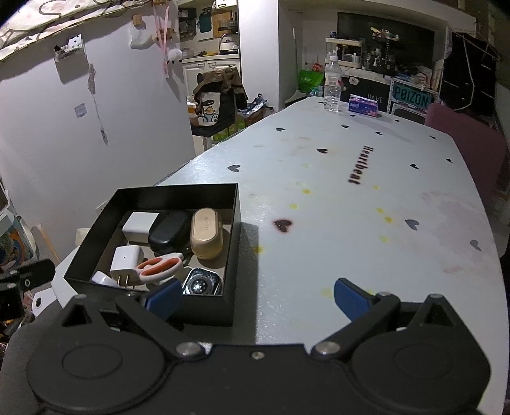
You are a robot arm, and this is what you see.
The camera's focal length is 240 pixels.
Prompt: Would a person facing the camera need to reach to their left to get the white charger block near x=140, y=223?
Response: no

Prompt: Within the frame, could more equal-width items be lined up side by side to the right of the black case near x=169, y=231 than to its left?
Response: yes

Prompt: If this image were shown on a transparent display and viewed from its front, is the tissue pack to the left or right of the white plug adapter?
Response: right

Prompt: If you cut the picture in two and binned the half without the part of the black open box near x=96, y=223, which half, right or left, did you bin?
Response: right

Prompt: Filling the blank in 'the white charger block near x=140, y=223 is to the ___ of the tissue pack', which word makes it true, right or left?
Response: left

